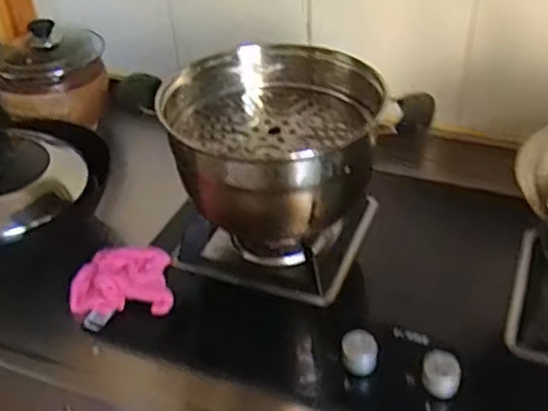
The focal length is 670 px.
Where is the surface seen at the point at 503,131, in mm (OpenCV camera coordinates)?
(352, -113, 1015)

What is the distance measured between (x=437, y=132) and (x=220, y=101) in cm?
36.5

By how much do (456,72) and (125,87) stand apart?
18.88 inches

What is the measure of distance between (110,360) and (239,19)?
56.4cm

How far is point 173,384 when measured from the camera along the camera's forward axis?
1.068 meters

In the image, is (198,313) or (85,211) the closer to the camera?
(85,211)

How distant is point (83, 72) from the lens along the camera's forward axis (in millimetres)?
1070

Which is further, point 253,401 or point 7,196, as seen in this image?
point 253,401

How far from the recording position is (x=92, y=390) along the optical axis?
103.1cm

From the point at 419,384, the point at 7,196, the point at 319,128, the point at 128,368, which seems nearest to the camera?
the point at 419,384

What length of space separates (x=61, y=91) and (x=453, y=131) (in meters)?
0.615

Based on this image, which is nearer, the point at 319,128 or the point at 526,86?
the point at 319,128

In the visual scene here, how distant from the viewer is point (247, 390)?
1093mm

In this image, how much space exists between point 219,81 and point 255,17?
0.189m

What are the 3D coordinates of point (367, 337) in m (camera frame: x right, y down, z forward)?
(0.104, 0.147, 0.739)

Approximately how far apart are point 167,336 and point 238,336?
0.112m

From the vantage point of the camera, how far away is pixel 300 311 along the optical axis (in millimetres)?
1066

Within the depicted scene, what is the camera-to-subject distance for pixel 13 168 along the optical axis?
36.23 inches

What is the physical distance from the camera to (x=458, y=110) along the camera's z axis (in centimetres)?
101.7

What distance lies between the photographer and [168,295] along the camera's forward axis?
82.5 cm

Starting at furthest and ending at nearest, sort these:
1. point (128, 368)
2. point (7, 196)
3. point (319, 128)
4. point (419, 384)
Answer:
point (128, 368), point (7, 196), point (319, 128), point (419, 384)

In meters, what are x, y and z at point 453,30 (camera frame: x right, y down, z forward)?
(0.259, -0.252, 0.959)

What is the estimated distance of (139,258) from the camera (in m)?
0.870
